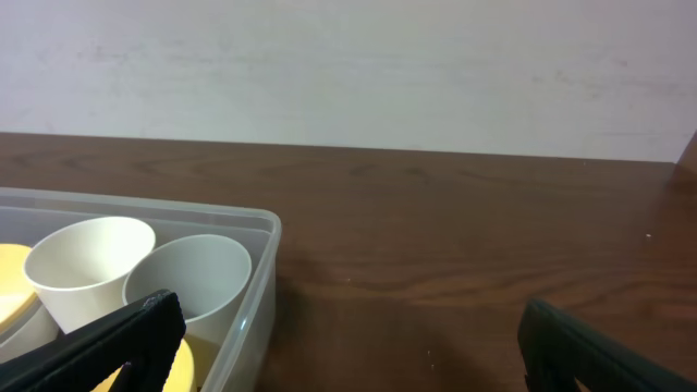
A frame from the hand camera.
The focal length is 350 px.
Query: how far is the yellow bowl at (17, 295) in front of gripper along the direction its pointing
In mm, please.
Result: About 108 mm
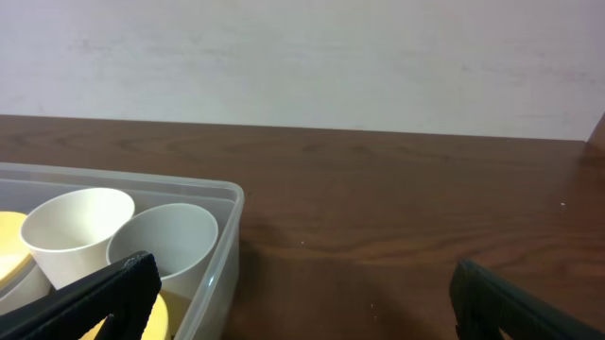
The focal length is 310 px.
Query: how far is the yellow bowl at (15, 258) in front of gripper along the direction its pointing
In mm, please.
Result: About 105 mm
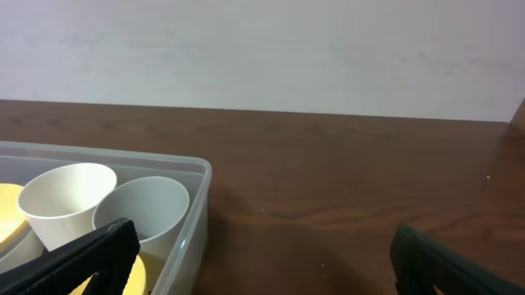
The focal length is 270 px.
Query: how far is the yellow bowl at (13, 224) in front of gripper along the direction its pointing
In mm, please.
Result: About 105 mm
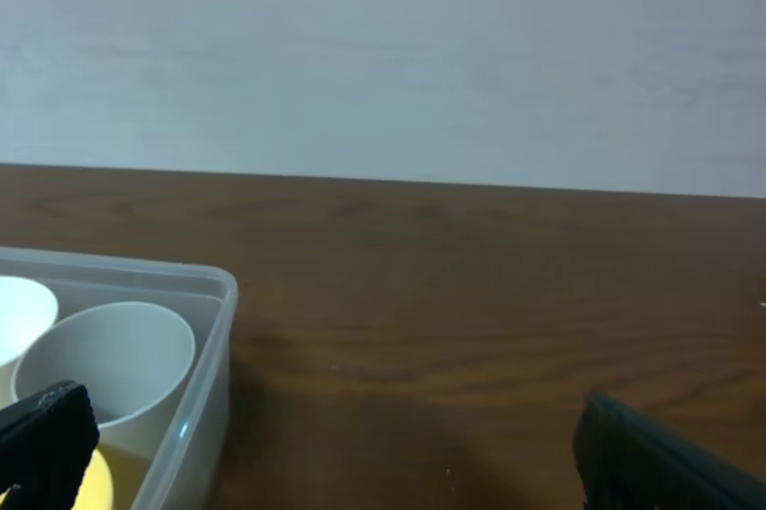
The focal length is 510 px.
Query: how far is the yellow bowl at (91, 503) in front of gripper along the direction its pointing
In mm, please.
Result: About 45 mm
